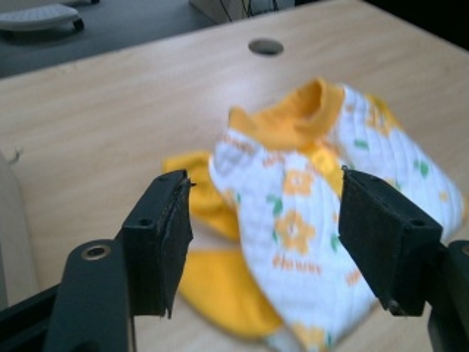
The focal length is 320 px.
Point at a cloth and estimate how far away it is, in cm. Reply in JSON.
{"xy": [267, 192], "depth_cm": 23.0}
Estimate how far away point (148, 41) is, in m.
1.54
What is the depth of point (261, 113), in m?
0.28
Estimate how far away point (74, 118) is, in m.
0.33
